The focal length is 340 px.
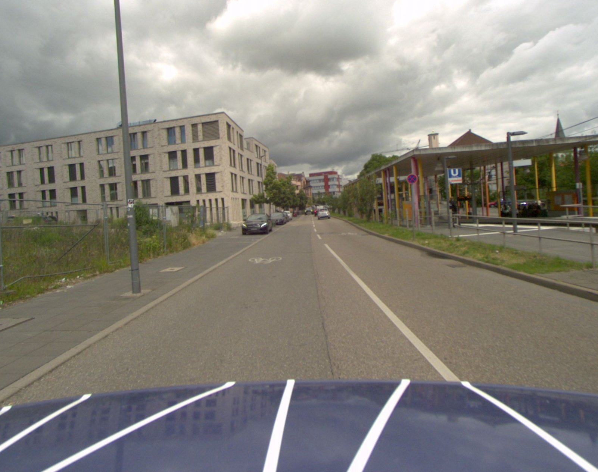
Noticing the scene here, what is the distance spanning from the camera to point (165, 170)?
146 ft

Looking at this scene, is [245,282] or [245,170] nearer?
[245,282]

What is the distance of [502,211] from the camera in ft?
115

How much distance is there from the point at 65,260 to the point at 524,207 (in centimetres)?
3527

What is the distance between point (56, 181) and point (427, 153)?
170 ft

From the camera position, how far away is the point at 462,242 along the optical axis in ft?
41.8

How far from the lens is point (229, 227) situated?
28.8 metres

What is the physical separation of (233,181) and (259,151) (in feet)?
59.4

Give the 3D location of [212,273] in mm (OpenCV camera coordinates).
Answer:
(-2432, 1017, 9560)

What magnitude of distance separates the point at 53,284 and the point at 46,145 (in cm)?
5358

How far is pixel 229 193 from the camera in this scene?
42923mm

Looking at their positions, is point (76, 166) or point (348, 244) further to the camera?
point (76, 166)

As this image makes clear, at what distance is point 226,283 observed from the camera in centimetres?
833

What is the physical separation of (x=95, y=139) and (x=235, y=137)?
1988 centimetres

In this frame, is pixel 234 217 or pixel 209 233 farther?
pixel 234 217

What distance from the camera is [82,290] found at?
313 inches

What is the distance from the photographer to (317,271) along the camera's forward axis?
9843 millimetres

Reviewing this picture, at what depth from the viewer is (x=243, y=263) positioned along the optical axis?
11416mm

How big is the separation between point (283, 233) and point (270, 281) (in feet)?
49.3

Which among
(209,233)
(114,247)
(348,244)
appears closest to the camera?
(114,247)

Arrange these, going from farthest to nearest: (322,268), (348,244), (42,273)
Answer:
(348,244) → (322,268) → (42,273)

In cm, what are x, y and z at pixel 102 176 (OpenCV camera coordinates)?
(-2826, -864, 4747)

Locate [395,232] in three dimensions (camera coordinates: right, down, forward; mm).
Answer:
(5425, -237, 19324)
